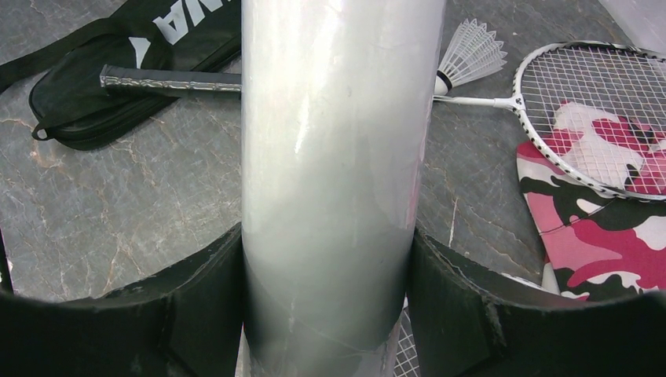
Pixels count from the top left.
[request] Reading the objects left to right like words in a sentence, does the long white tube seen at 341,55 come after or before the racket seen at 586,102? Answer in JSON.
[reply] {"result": "before"}
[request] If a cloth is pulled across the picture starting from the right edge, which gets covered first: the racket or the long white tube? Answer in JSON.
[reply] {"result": "the racket"}
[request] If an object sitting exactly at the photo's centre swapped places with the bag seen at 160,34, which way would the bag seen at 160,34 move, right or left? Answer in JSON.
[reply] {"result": "right"}
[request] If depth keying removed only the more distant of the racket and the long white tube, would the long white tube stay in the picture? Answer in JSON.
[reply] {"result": "yes"}
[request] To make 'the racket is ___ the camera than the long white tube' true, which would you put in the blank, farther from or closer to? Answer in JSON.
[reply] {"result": "farther from"}
